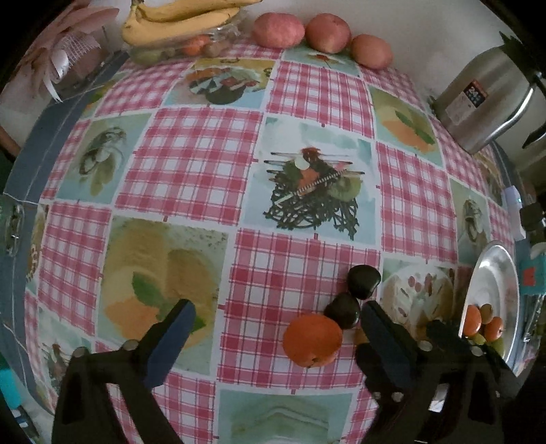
Between the orange at (312, 340) and the tabletop at (194, 164), the distance is seventeen centimetres.
The tabletop at (194, 164) lies at roughly seventeen centimetres from the camera.
Of the spot at pixel (417, 272) and the orange at (312, 340), the more distant from the viewpoint is the spot at pixel (417, 272).
